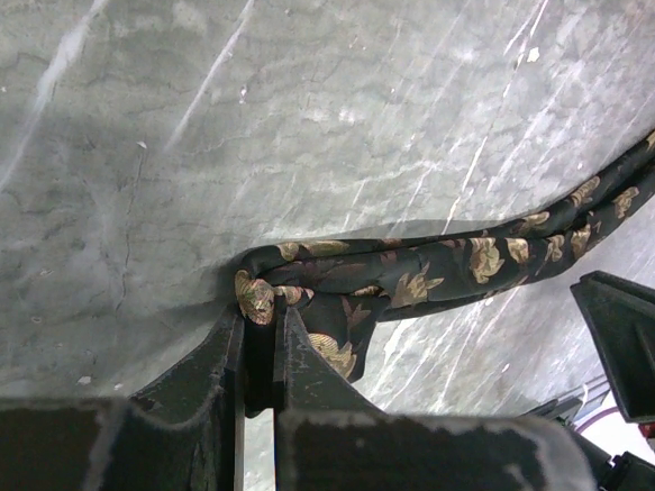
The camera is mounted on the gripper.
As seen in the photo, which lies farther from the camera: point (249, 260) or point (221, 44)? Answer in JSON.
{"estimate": "point (249, 260)"}
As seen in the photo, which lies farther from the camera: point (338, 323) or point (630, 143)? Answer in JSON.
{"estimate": "point (630, 143)"}
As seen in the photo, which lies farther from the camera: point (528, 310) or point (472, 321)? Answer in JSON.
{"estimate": "point (528, 310)"}
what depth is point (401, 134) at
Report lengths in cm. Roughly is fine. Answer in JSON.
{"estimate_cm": 18}
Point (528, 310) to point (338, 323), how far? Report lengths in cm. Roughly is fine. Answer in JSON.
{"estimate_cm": 23}
